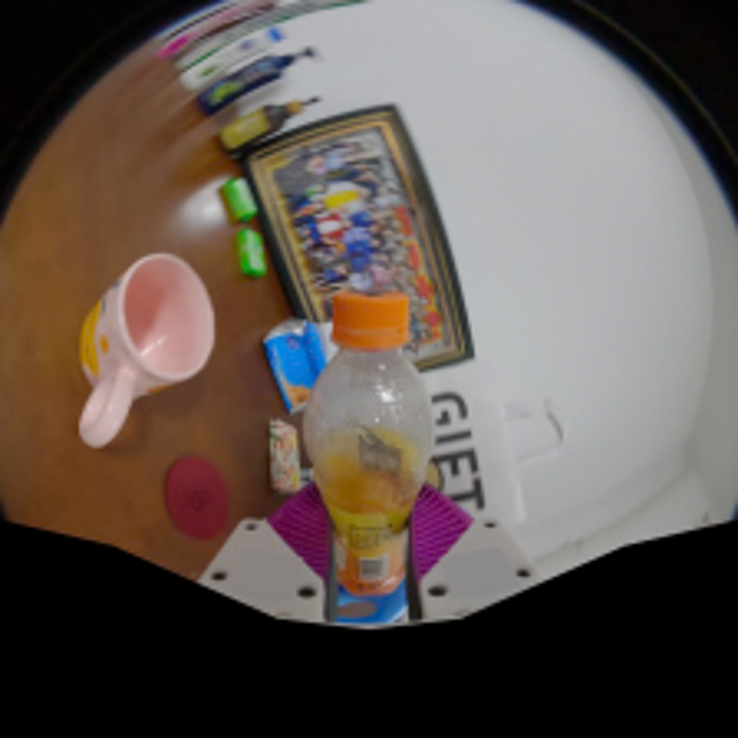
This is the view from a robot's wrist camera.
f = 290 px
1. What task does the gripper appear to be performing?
Grasping or holding a plastic bottle
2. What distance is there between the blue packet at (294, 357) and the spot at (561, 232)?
69.3 centimetres
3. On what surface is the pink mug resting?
The pink mug is resting on a brown table.
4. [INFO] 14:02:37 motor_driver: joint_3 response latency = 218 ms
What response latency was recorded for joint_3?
218 ms
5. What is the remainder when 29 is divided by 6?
The remainder is 5.
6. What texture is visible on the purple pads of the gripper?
The purple pads have a ridged texture of parallel lines.
